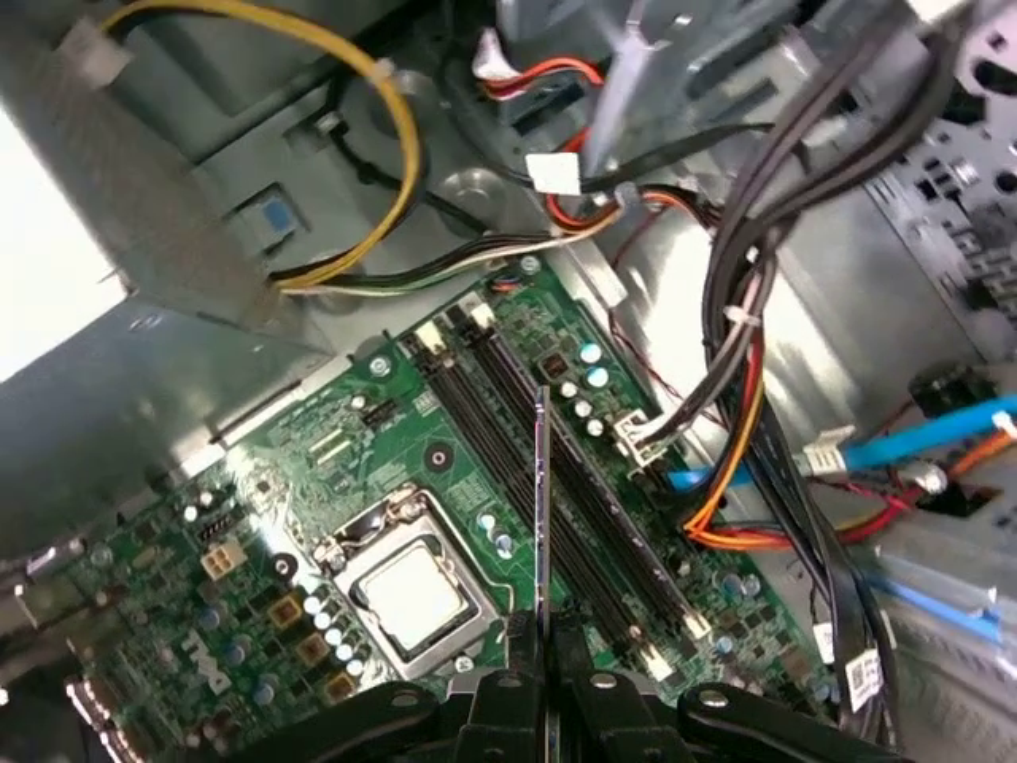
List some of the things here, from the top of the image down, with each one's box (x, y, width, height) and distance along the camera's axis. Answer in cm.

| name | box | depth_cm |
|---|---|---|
| black cable bundle | [655, 3, 316, 744] | 19.7 |
| red cable | [483, 57, 121, 38] | 18.5 |
| red cable | [545, 129, 72, 101] | 20.4 |
| black cable bundle | [326, 234, 225, 55] | 24.9 |
| green motherboard | [46, 267, 785, 494] | 24.7 |
| red cable | [683, 329, 81, 221] | 22.2 |
| yellow cable | [685, 378, 79, 159] | 22.3 |
| blue cable | [669, 396, 348, 95] | 20.6 |
| orange cable | [949, 432, 65, 46] | 19.7 |
| red cable | [706, 482, 216, 68] | 19.8 |
| blue cable | [866, 575, 137, 70] | 15.8 |

